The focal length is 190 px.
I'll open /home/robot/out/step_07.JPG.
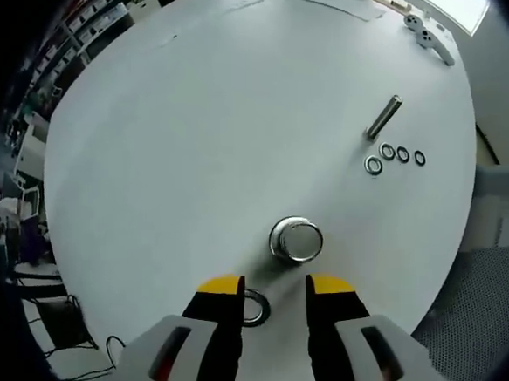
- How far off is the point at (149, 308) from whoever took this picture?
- 5.4 inches
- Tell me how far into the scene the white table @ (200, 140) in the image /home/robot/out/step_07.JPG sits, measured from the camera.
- 6.8 inches
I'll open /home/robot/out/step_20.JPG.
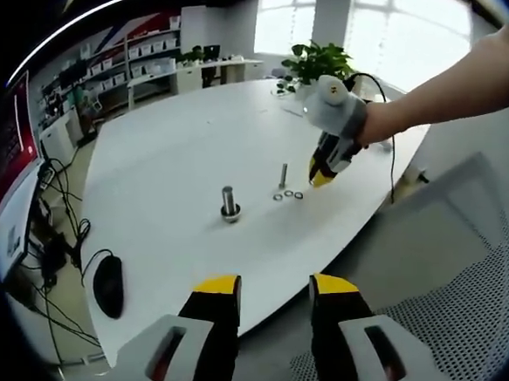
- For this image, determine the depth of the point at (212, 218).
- 13.1 inches
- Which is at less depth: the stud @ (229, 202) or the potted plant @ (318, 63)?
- the stud
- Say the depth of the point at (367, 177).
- 16.8 inches
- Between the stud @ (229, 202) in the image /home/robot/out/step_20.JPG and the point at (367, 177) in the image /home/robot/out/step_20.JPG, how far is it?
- 14.4 inches
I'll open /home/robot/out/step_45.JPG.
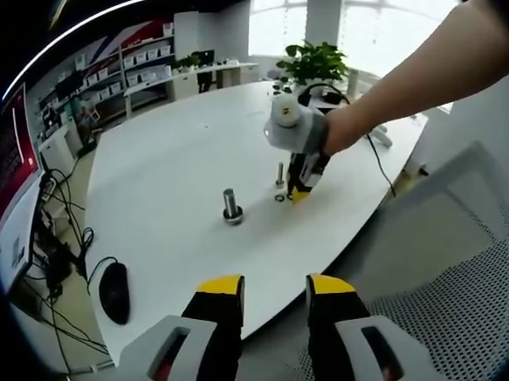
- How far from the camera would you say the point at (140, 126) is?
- 29.1 inches
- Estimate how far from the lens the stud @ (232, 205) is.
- 12.0 inches
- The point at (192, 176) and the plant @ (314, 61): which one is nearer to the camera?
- the point at (192, 176)
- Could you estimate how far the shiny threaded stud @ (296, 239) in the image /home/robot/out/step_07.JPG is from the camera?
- 4.4 inches
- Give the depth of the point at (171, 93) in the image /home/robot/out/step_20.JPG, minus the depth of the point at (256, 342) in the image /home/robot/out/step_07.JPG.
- 133.5 inches
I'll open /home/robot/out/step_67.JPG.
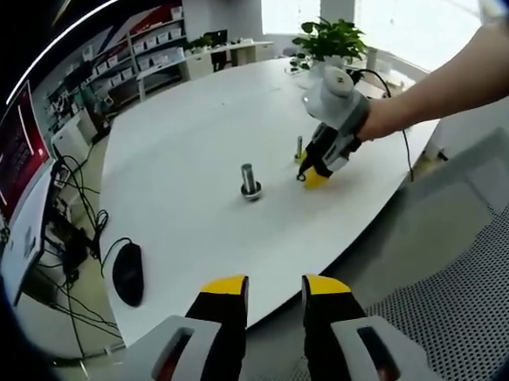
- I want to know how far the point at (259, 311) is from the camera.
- 8.1 inches
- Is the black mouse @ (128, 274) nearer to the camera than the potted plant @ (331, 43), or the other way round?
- the black mouse
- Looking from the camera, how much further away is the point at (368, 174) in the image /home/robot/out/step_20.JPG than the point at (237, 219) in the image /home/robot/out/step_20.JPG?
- 4.4 inches
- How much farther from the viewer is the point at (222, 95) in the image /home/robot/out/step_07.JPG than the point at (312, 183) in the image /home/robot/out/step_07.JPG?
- 1.5 inches
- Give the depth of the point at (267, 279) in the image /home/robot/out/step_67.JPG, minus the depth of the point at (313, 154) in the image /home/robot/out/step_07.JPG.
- 3.2 inches
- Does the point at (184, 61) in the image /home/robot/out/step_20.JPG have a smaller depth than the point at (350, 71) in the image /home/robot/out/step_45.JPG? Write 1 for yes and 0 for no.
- 0
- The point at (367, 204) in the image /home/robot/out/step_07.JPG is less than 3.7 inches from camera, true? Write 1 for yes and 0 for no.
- 0
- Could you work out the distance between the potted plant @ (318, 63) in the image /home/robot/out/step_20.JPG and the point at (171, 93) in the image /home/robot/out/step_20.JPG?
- 152.4 inches
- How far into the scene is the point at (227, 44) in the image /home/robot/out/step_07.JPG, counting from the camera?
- 8.6 inches
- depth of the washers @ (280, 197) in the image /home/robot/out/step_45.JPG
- 14.7 inches
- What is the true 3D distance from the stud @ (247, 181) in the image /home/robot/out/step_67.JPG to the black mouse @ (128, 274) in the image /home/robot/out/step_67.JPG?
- 10.1 inches
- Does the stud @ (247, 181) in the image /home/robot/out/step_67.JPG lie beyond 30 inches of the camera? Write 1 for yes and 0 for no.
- 0
